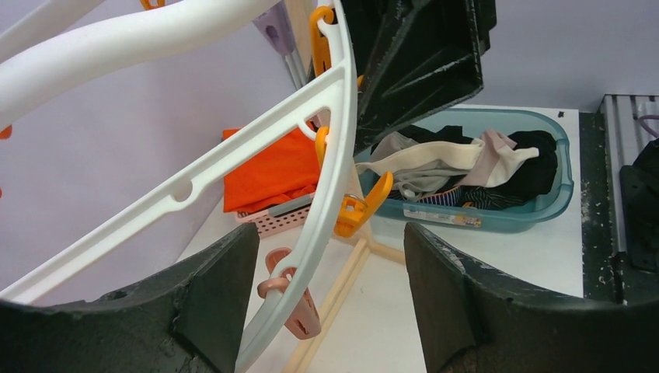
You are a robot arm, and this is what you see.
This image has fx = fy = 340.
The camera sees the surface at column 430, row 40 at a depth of 0.16 m.
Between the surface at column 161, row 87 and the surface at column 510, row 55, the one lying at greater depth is the surface at column 510, row 55.
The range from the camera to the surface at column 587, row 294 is 0.47 m.
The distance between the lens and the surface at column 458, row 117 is 0.67 m.
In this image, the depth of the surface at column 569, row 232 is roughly 0.53 m.
